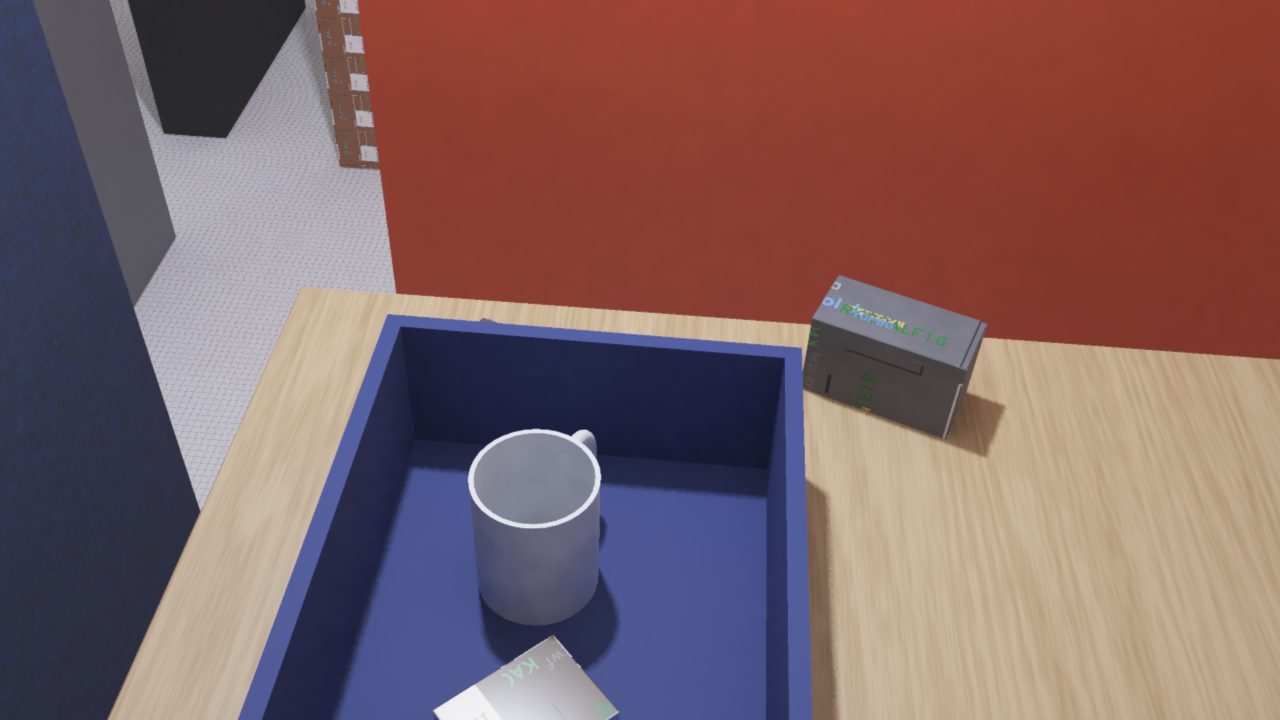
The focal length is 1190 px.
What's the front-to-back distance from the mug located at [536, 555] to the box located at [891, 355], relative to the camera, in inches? 6.7 in
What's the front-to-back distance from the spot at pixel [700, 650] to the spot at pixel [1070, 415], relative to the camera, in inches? 7.2 in
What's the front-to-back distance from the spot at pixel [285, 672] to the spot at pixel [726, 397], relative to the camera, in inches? 8.6 in
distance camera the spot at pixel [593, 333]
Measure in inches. 33.6 in
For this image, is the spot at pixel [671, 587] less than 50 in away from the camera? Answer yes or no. yes
